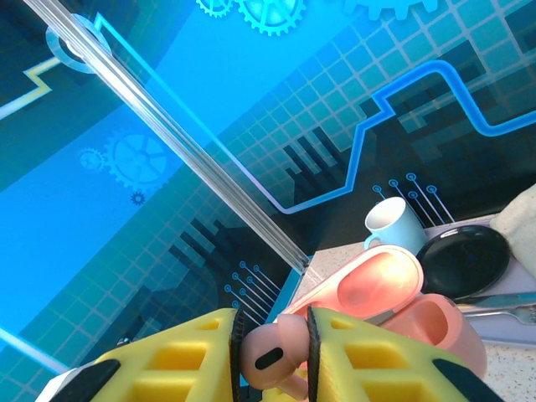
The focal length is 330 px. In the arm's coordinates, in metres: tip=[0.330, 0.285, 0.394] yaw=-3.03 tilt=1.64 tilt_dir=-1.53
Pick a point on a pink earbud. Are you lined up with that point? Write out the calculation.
Pink earbud: at (270, 356)
Spot straight below the gripper: (274, 326)
Gap right in the image ≈ 0.000 m
Gap up in the image ≈ -0.011 m
Image right, in the arm's axes = (cos(yaw), sin(yaw)) = (cos(-3.03), sin(-3.03)) = (-0.994, -0.111)
Image up, in the arm's axes = (-sin(yaw), cos(yaw)) = (0.111, -0.994)
Move = gap right × image right + gap up × image up = 0.000 × (-0.994, -0.111) + (-0.011) × (0.111, -0.994) = (-0.001, 0.011) m
New position = tip + move = (0.330, 0.285) + (-0.001, 0.011) = (0.329, 0.296) m
Length of the move = √((-0.001)² + 0.011²) = 0.011 m
Lined up (within 0.02 m)? 0.011 < 0.02, so yes
